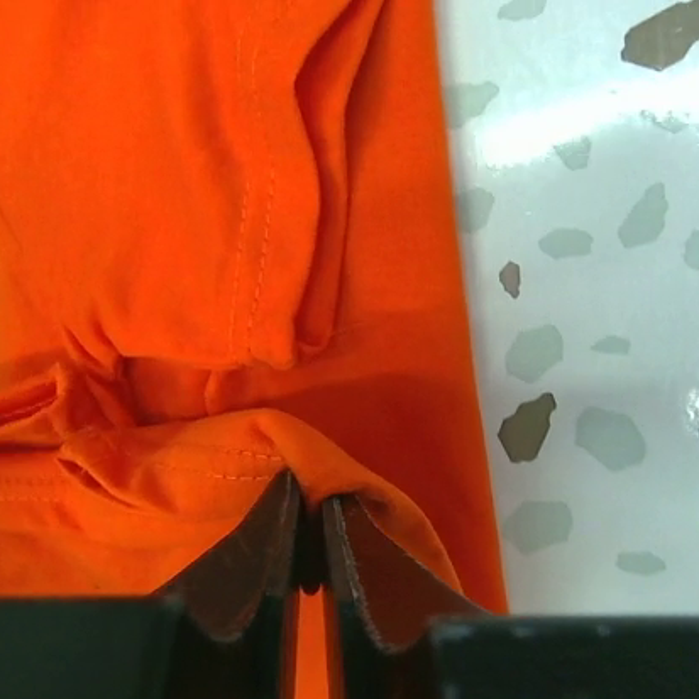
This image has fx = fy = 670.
The cloth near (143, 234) lies roughly 9 cm from the fingertips.
